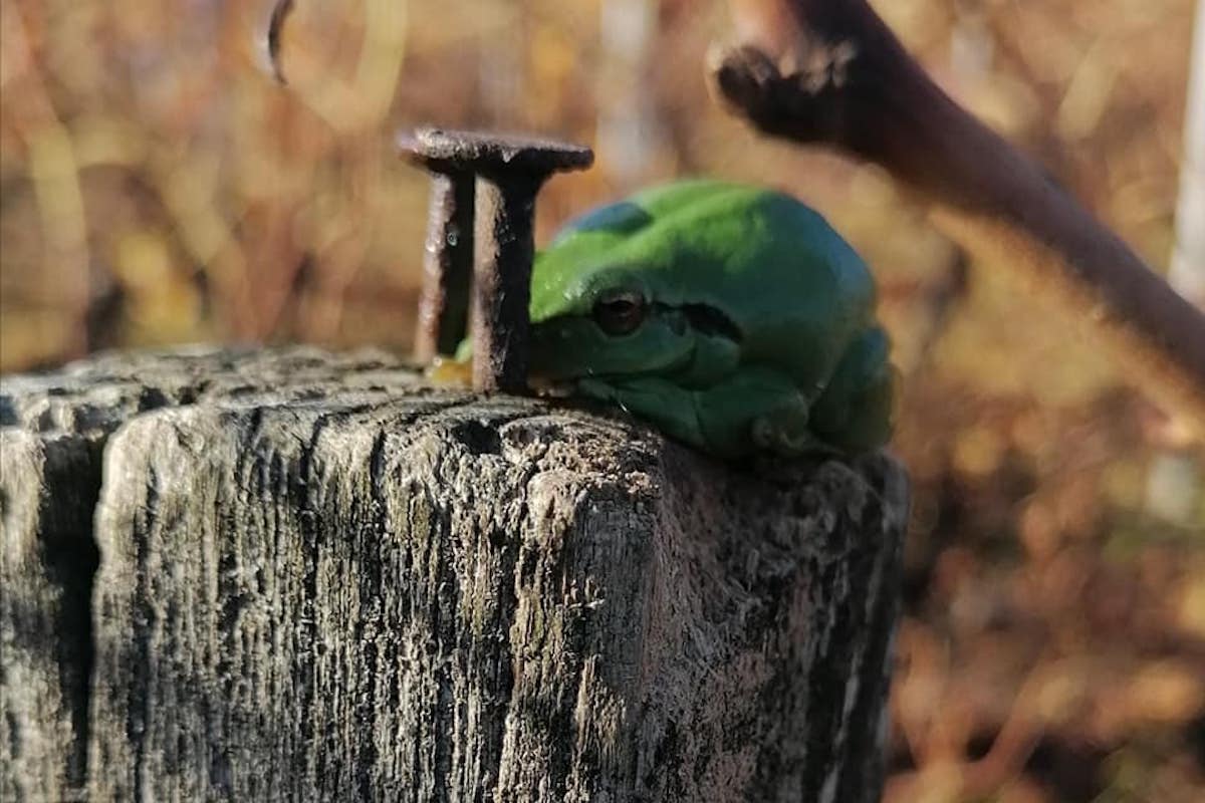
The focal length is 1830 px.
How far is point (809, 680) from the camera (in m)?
0.174
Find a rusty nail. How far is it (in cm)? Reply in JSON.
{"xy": [498, 235], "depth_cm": 16.5}
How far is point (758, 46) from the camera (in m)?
0.160
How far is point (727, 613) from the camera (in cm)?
16.3
